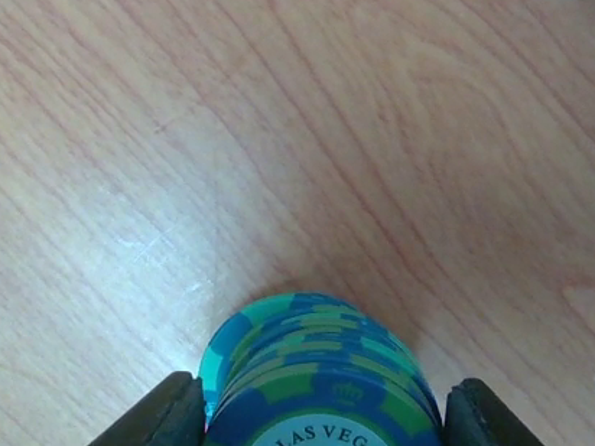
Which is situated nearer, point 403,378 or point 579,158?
point 403,378

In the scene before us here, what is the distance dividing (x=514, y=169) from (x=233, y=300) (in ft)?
0.214

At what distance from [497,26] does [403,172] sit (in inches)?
1.33

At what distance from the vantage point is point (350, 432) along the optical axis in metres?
0.082

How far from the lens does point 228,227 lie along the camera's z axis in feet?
0.395

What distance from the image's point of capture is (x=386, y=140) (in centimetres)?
11.4

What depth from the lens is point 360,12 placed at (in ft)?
0.360

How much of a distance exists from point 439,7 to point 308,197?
0.150ft

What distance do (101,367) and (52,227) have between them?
33mm

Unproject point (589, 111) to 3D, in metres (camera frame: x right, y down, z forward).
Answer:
(0.058, -0.022, 0.109)

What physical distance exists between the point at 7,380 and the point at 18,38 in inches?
2.98

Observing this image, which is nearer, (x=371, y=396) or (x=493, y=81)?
(x=371, y=396)

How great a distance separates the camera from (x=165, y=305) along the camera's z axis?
12.5 cm

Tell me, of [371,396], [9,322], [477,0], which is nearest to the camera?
[371,396]

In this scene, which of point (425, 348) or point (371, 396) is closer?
point (371, 396)

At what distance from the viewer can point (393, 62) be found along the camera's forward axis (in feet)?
0.364

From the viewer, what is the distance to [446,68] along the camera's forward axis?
4.34 inches

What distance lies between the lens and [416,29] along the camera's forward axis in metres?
0.109

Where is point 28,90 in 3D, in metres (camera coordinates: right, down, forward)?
(-0.056, -0.028, 0.119)

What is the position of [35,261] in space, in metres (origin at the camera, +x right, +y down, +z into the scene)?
(-0.057, 0.008, 0.126)

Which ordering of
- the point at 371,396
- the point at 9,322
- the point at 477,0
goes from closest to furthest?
the point at 371,396, the point at 477,0, the point at 9,322

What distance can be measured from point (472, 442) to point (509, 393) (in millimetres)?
52

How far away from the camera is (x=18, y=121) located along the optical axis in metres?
0.120
